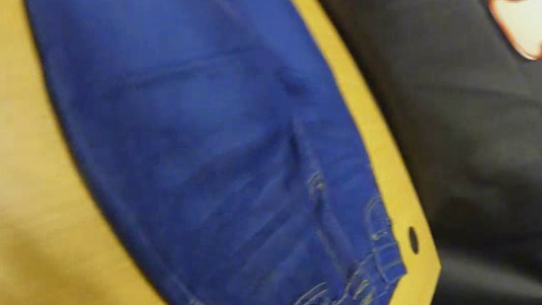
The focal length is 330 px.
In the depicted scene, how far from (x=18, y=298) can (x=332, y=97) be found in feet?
1.496

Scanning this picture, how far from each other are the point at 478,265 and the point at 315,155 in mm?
621

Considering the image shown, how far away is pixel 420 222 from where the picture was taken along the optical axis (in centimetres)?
64.0

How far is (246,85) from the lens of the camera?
307 mm

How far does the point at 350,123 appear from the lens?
48.9 cm

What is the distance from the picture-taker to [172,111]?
0.223m

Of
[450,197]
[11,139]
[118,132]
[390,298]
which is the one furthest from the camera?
[450,197]

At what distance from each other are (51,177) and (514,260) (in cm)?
87.0

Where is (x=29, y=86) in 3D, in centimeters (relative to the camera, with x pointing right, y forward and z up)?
(-13.8, 14.7, 4.9)

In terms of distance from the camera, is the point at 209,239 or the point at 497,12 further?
the point at 497,12

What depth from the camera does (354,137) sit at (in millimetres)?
478

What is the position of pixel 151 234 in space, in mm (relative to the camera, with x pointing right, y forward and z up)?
(-69, 170, -51)

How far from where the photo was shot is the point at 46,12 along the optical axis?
0.159m

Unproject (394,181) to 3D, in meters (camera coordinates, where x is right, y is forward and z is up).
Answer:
(0.234, 0.580, -0.058)

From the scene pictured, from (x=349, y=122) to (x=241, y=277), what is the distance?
0.349 meters

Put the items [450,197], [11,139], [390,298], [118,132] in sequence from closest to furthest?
[11,139] → [118,132] → [390,298] → [450,197]

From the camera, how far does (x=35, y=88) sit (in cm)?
15.0

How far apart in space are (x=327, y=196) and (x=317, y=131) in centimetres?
9.7

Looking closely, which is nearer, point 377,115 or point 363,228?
point 363,228

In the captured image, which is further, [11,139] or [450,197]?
[450,197]

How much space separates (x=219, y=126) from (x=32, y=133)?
14.3 centimetres

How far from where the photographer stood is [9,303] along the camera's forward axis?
9.6 cm

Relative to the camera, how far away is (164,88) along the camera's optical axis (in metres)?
0.224
